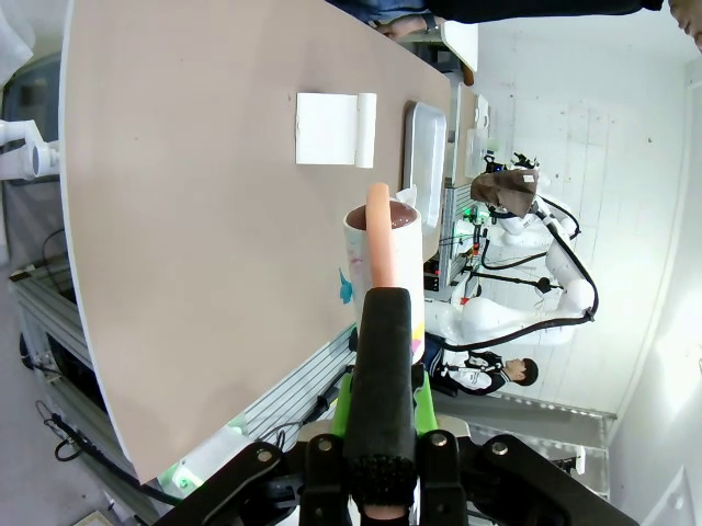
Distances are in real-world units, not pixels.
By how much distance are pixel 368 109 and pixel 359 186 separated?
226 millimetres

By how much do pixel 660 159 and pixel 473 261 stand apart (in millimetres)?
2204

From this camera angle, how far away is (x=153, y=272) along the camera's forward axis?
36.9cm

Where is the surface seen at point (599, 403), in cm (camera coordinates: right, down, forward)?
(277.2, 151.1, 368.9)

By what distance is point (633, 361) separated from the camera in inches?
133.63

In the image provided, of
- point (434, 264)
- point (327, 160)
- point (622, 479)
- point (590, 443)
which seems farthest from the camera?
point (590, 443)

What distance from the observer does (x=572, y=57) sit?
2.906m

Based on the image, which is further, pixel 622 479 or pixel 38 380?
pixel 622 479

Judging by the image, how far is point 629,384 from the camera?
3.467 m

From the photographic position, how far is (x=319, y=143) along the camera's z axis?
0.544m

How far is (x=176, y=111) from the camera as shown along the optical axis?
0.352 meters

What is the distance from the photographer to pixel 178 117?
1.167 ft

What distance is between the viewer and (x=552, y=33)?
2.910 meters

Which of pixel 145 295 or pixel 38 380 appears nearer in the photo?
pixel 145 295

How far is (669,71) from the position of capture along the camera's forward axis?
247.2 centimetres

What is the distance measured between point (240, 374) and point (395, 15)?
2.774 feet

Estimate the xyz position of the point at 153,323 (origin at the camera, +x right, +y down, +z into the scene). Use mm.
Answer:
(-206, 57, 377)

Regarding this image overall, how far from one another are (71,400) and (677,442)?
11.925 ft

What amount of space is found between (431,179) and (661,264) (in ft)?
10.996

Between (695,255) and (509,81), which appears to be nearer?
(695,255)

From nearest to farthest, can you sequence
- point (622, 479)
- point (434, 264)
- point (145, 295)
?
point (145, 295), point (434, 264), point (622, 479)

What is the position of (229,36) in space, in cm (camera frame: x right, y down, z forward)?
(-13.9, -26.4, 38.6)

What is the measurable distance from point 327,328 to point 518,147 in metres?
3.397
